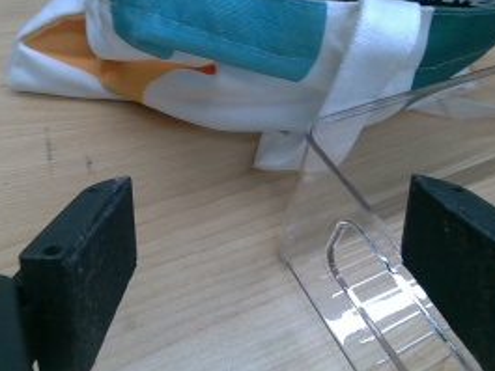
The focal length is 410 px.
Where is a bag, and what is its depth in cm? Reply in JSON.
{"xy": [174, 34], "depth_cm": 16.7}
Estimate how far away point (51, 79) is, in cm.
26.1
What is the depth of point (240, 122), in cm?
22.0
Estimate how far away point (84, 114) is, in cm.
26.3
